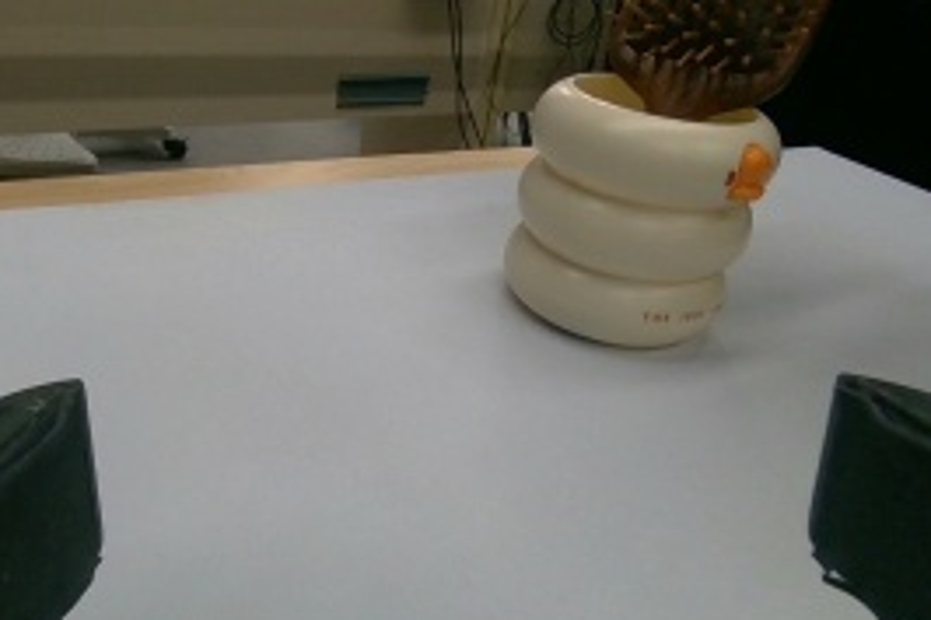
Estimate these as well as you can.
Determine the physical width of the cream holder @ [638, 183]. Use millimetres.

93 millimeters, roughly.

